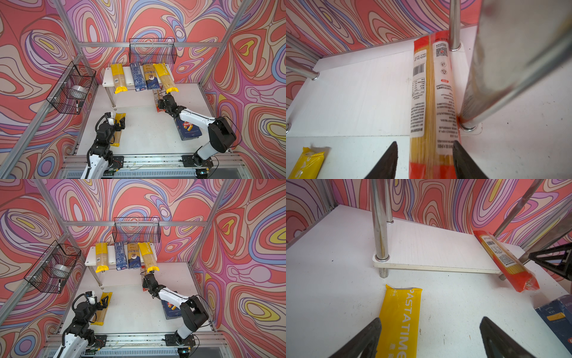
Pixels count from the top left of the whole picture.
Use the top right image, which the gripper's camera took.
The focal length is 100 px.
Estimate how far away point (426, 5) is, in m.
0.335
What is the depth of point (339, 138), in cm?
29.0
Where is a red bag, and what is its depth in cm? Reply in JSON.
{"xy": [430, 92], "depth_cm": 16.1}
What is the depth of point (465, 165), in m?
0.065
